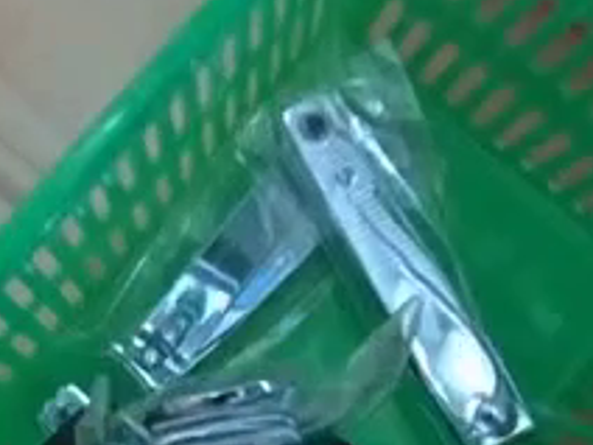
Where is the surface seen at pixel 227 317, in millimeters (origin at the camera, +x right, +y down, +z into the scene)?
(-15, 20, 194)

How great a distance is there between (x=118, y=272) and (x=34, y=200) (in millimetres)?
50

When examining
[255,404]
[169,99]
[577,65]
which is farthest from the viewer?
[577,65]

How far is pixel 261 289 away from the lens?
0.20m

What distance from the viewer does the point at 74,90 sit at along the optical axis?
0.660ft

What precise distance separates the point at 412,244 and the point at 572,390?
46mm

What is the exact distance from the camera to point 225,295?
19.4 cm

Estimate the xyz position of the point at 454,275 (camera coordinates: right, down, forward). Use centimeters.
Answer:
(3.1, 1.1, 19.8)

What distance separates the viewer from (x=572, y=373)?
206 mm

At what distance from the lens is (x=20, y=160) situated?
0.643ft

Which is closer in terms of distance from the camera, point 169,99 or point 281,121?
point 169,99

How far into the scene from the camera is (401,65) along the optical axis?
205 mm

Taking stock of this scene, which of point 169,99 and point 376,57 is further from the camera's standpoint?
point 376,57

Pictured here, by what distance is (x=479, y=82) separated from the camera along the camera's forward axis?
197mm

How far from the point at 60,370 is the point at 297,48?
0.270 feet

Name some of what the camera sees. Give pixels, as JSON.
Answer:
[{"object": "clear sachet", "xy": [283, 348]}]

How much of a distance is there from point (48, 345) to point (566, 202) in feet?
0.37

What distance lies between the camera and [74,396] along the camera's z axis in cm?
18.4
